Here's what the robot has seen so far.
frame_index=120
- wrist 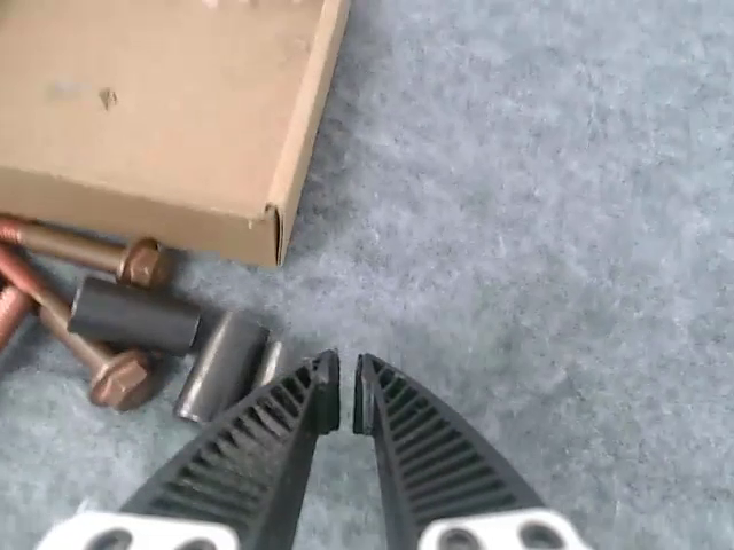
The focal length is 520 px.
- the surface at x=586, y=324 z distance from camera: 18.8 centimeters.
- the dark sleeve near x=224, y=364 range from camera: 15.4 centimeters.
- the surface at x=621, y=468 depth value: 16.8 centimeters.
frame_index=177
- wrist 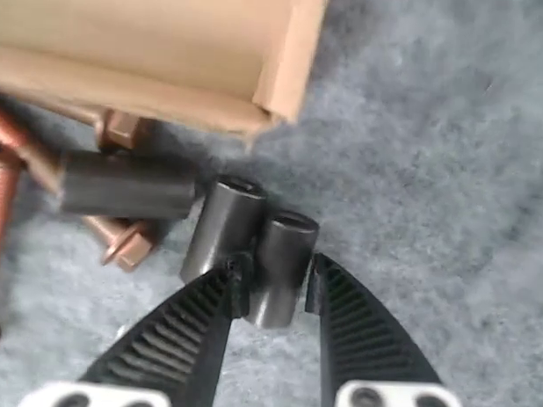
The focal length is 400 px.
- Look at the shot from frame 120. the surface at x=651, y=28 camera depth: 25.3 centimeters.
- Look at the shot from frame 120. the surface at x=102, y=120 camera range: 20.1 centimeters.
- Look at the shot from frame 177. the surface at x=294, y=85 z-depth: 7.6 centimeters.
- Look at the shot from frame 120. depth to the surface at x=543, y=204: 20.7 centimeters.
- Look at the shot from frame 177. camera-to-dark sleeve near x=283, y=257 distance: 11.5 centimeters.
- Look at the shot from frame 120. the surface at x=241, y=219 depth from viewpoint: 14.8 centimeters.
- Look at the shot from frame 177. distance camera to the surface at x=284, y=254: 11.5 centimeters.
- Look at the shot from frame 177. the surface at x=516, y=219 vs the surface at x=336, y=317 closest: The surface at x=336, y=317.
